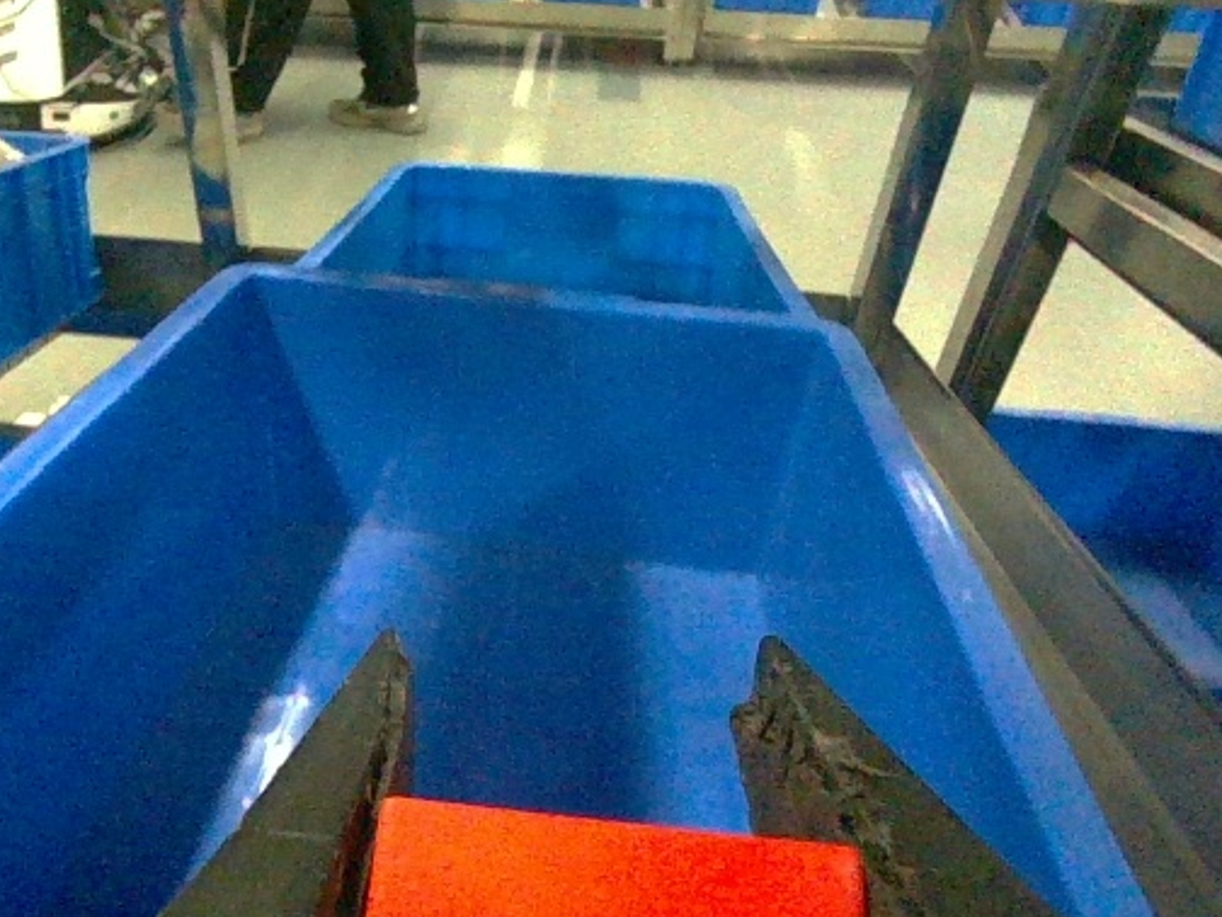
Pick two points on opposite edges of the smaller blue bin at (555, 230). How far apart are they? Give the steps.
Real size ≈ 32.8 cm
Edge pixels: (355, 211), (772, 251)
Apparent size = sqrt((772 - 355)^2 + (251 - 211)^2) = 419 px
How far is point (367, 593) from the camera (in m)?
0.573
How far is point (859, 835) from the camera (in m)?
0.073
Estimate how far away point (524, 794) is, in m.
0.452
